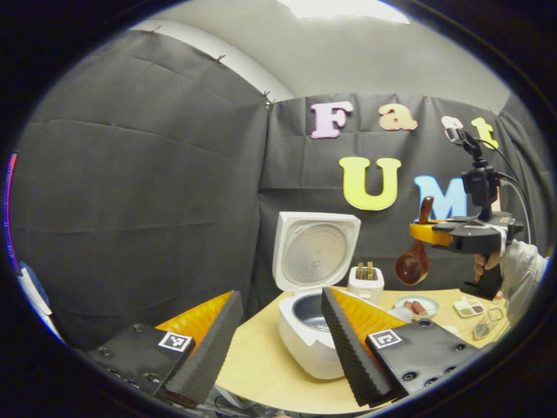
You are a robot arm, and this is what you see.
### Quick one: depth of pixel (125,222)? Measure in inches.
The depth is 20.3in.

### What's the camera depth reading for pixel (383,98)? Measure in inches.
Its depth is about 36.7in.

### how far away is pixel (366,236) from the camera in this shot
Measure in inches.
Roughly 35.7in from the viewpoint.

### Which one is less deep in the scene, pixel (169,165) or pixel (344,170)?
The nearer one is pixel (169,165).

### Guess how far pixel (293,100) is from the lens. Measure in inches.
The camera is 50.6in from pixel (293,100).

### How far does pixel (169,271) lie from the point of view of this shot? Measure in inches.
26.7in from the camera.

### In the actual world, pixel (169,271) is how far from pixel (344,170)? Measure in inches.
Best guess: 42.7in.

